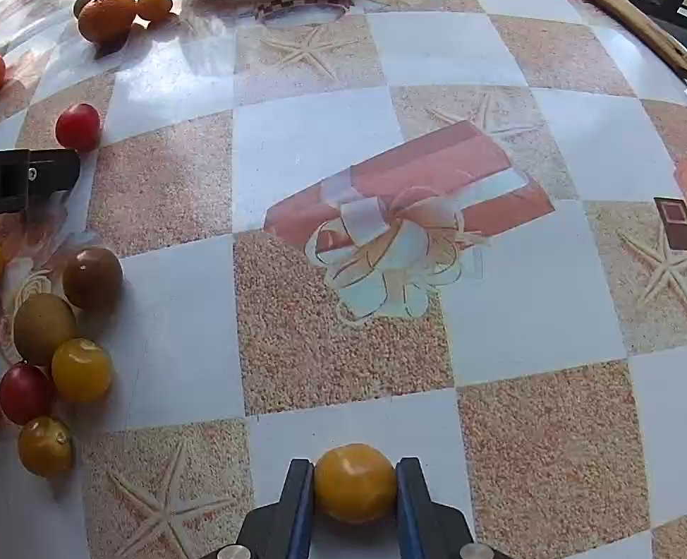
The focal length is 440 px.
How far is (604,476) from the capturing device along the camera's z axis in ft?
0.371

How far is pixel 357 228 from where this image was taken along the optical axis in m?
0.149

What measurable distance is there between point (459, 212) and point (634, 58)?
0.566 ft

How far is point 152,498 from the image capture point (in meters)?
0.118

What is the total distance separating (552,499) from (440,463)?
40 mm

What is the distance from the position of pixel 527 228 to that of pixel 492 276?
2.5 cm

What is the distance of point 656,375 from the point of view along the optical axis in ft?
0.408

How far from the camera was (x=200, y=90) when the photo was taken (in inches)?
7.14

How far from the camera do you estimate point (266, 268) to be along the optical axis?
0.145 metres

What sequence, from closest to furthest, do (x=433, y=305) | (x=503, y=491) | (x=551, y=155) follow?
1. (x=503, y=491)
2. (x=433, y=305)
3. (x=551, y=155)

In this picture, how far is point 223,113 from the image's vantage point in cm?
17.4

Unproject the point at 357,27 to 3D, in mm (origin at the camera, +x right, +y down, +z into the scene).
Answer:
(6, -130, 194)

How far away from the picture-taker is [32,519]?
0.374 ft

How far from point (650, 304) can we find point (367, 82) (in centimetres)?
14.6

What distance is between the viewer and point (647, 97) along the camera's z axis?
0.575 feet

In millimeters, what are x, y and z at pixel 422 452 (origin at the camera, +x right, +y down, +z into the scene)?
(24, 51, 121)

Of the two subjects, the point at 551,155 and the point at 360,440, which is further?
the point at 551,155

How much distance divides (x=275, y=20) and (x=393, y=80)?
8.0 centimetres

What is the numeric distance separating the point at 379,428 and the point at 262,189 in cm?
9.4

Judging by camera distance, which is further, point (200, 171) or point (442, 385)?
point (200, 171)

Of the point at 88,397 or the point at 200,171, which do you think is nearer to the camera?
the point at 88,397

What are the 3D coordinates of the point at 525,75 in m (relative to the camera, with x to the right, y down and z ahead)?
(0.084, -0.101, 0.179)

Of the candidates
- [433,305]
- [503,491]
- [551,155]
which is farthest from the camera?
[551,155]
